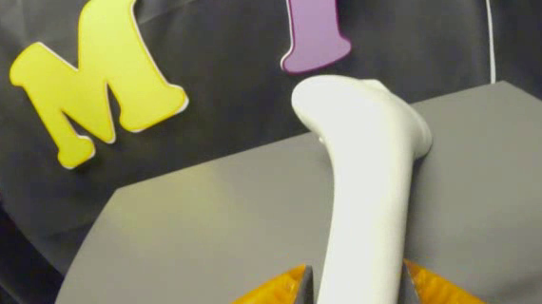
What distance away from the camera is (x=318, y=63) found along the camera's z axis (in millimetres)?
578

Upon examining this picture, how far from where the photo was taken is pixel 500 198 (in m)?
0.147

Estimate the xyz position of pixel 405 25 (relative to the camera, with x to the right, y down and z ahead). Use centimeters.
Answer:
(23.5, -27.6, 48.5)

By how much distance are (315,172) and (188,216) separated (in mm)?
126

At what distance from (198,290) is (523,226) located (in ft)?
0.682

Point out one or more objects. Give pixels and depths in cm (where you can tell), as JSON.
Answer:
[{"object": "garment steamer", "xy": [359, 229]}, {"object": "grey table", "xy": [539, 202], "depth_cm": 12.8}]

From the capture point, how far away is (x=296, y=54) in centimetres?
56.4

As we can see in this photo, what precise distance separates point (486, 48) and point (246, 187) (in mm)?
513

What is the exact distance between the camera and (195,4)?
1.591 feet

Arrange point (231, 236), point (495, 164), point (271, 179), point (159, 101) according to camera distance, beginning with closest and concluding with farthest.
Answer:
point (495, 164), point (231, 236), point (271, 179), point (159, 101)

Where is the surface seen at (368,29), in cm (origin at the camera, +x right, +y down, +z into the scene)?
(17.5, -27.3, 52.7)

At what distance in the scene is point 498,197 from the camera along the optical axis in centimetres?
14.9

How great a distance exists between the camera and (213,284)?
7.30 inches

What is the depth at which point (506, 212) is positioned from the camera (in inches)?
5.36

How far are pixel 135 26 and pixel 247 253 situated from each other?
19.89 inches

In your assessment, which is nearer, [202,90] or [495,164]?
[495,164]

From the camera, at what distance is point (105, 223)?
0.321 m

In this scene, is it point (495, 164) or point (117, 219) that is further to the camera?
point (117, 219)
